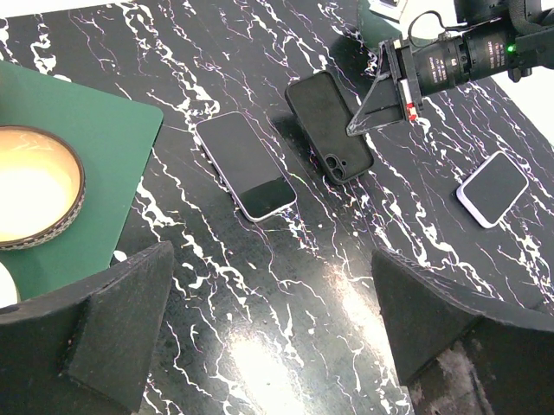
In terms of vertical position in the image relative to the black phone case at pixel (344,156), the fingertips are further down.
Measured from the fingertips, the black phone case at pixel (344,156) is 34 cm away.
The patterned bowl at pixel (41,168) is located 28 cm from the end effector's fingertips.
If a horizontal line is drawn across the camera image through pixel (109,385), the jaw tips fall above it.
